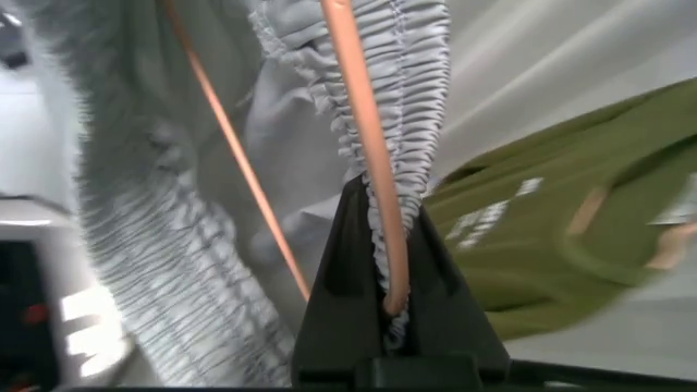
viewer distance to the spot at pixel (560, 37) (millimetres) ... 935
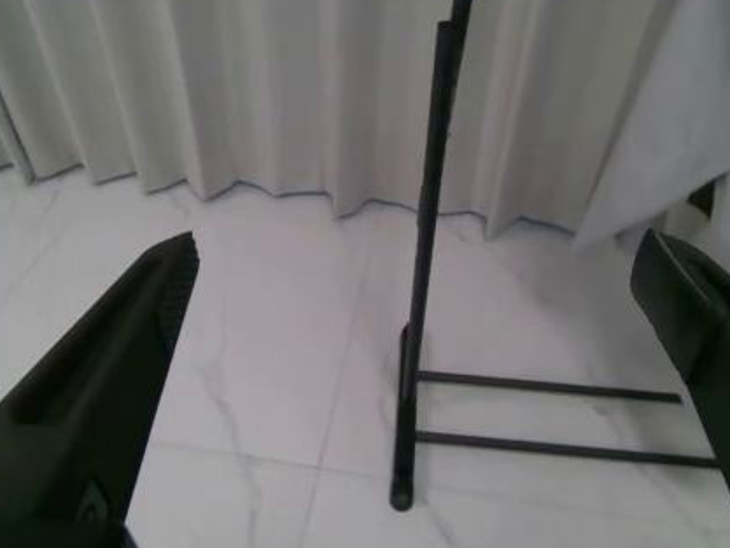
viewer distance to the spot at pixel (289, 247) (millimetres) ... 1515
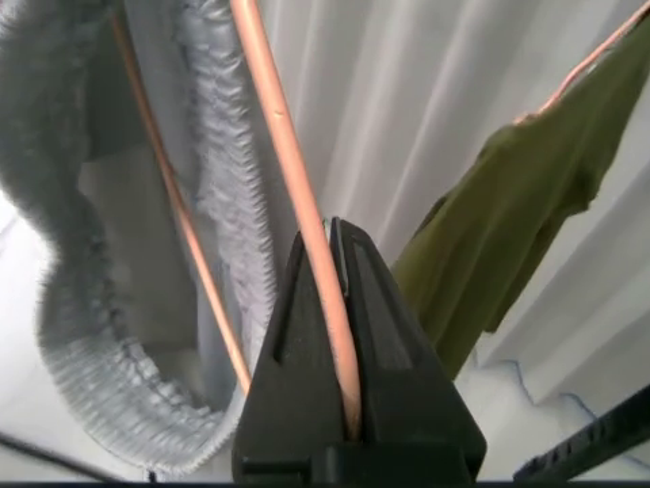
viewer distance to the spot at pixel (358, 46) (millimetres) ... 1249
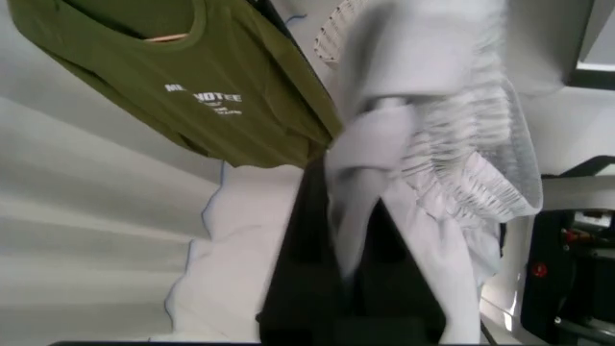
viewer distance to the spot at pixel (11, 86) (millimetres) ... 768
